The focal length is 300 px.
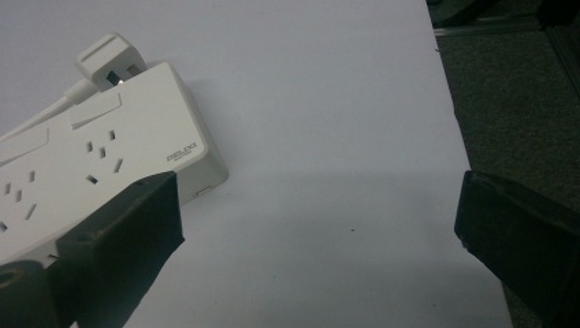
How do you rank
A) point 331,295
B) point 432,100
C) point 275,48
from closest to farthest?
1. point 331,295
2. point 432,100
3. point 275,48

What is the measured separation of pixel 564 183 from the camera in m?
0.75

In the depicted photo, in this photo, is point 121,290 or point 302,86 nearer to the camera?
point 121,290

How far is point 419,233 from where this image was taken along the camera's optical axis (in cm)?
12.5

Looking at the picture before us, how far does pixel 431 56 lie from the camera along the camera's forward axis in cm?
18.0

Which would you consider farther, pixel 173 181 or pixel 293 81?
pixel 293 81

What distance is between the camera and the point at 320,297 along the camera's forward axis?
119 mm

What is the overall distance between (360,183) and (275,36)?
0.463ft

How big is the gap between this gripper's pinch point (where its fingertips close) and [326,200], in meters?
0.03

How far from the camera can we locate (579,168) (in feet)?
2.52

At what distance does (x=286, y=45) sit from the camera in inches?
8.47

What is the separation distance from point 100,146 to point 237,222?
84 millimetres

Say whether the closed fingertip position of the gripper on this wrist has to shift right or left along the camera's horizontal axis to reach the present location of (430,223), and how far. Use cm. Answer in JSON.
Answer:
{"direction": "right", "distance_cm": 5.1}

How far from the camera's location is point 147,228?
75mm

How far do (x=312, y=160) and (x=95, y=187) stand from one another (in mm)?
107

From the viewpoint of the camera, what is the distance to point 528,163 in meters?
0.80

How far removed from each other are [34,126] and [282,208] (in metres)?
0.17

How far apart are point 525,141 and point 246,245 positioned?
0.99 meters

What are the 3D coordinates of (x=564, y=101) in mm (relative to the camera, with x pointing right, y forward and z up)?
(820, 877, 187)

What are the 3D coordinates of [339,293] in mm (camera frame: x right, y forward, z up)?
(20, 119, -51)

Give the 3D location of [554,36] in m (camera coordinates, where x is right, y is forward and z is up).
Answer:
(0.912, 1.014, 0.442)

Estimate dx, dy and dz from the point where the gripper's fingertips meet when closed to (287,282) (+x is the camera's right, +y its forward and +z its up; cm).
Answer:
(-0.9, 1.3, -4.1)

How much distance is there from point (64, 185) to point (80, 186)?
0.01 metres

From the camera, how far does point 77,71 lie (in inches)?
10.13

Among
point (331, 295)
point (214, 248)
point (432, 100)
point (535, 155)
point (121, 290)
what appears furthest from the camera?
point (535, 155)

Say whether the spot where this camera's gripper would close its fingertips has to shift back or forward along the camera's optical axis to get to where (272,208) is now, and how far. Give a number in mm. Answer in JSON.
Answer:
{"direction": "forward", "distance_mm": 33}

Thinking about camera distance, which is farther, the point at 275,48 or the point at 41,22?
the point at 41,22
